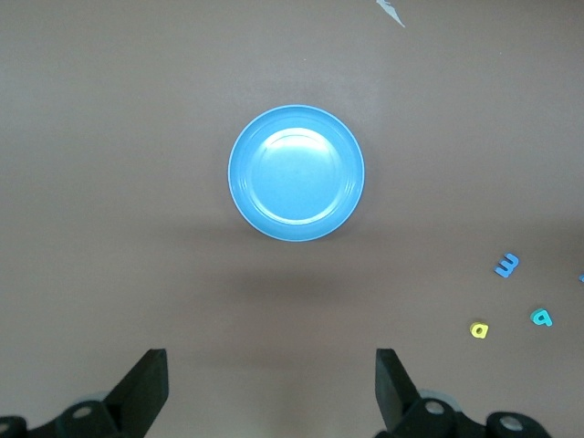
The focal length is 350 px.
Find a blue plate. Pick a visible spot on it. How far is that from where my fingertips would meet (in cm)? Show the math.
Where the fingertips would meet: pixel (272, 356), depth: about 16.4 cm
Blue plate: pixel (296, 174), depth: about 52.9 cm
Forward = object depth - fingertip depth = 52.9 - 16.4 = 36.5 cm
Right of the fingertips: about 1.2 cm
Down from the fingertips: about -13.4 cm
Straight-line distance = sqrt(forward^2 + right^2 + down^2) = sqrt(36.5^2 + 1.2^2 + (-13.4)^2) = 38.9 cm
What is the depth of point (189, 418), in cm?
61.4
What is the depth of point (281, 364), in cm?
59.4
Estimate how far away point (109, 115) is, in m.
0.518
